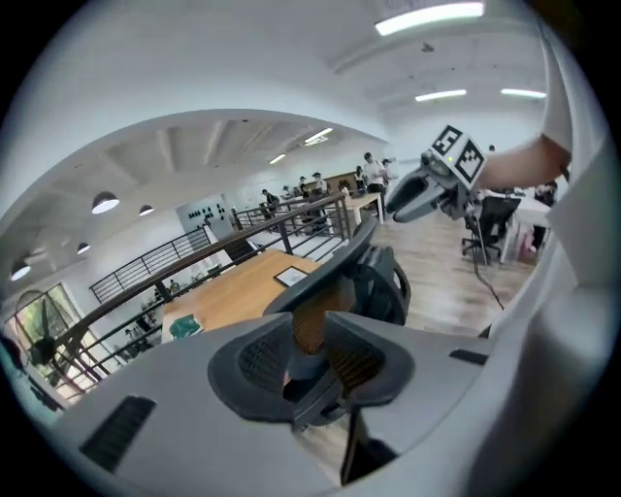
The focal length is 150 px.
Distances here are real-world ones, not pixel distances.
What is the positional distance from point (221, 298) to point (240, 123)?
463.2 cm

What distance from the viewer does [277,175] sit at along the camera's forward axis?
5.803m

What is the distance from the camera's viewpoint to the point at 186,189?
4747 mm

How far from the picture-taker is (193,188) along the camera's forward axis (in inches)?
194.11

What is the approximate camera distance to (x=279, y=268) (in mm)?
987

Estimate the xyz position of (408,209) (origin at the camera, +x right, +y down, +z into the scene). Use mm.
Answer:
(166, -61, 217)

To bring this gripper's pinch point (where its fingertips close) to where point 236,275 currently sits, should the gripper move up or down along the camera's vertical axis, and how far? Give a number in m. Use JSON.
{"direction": "down", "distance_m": 0.174}

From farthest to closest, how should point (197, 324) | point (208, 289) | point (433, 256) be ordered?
point (433, 256), point (208, 289), point (197, 324)

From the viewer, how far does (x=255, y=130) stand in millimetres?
3775

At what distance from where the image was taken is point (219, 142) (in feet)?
12.310

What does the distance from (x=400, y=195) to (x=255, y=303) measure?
2.455 ft

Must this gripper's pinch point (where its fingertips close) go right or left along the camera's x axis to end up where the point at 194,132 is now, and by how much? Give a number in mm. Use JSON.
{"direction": "left", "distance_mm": 3098}

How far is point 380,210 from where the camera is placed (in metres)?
3.125

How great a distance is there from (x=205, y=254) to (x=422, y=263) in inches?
99.01

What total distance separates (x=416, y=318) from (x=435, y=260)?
3.589ft

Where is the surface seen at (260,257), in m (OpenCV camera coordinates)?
(-0.427, 0.109, 1.237)

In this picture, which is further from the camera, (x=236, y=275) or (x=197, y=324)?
(x=236, y=275)

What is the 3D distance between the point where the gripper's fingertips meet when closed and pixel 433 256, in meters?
2.461

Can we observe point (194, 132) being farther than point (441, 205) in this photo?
Yes

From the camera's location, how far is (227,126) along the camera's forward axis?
10.193ft

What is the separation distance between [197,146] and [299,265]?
5.376 meters

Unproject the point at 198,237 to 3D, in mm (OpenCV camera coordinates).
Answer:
(-4736, -337, 5380)

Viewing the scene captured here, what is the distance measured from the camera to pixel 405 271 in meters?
1.700

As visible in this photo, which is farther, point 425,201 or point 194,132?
point 194,132

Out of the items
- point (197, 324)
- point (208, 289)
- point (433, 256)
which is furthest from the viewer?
point (433, 256)

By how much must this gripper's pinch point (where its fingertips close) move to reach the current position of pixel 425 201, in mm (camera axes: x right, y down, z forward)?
(181, -125, 87)

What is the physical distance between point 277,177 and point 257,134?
1976 mm
